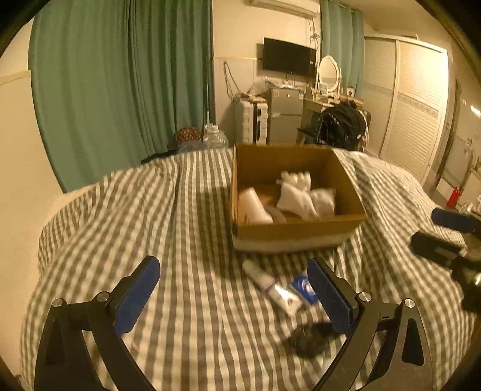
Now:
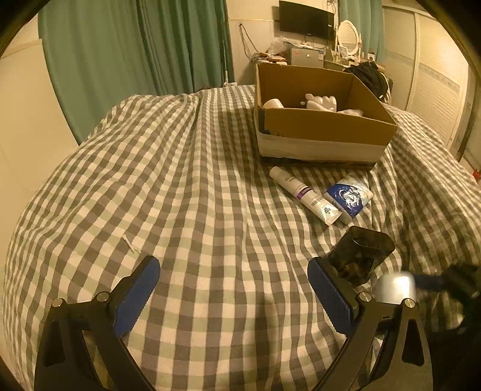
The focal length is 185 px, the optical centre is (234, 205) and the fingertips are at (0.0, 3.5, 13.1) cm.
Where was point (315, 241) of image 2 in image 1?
[279, 326]
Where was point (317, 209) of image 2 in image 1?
[281, 302]
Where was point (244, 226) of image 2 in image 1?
[219, 326]
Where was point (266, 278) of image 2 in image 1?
[236, 364]
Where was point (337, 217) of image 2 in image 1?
[298, 307]
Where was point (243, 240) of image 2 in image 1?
[219, 338]
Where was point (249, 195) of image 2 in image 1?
[224, 290]
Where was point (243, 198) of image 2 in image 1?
[219, 299]
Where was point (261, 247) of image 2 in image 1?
[233, 340]
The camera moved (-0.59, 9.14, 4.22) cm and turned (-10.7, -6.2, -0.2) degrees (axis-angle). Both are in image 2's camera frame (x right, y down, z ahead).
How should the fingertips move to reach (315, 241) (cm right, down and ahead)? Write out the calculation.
Match in image 1: (279, 326)
Lens distortion: too large to triangulate
Depth by eye ≈ 20.0 cm
Right of the camera ≈ 9.6 cm
Down from the camera ≈ 4.2 cm
Offset = (right, down, depth) − fingertips = (9.6, 4.2, 20.0) − (0.0, 3.5, 13.1) = (9.6, 0.7, 6.9) cm
Is that point where the fingertips would close? no
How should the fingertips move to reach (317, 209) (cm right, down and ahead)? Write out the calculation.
Match in image 1: (281, 302)
Lens distortion: too large to triangulate
Depth by eye ≈ 21.1 cm
Right of the camera ≈ 10.2 cm
Down from the camera ≈ 0.4 cm
Offset = (right, down, depth) − fingertips = (10.2, 0.4, 21.1) − (0.0, 3.5, 13.1) = (10.2, -3.1, 8.0) cm
Is that point where the fingertips would close? no
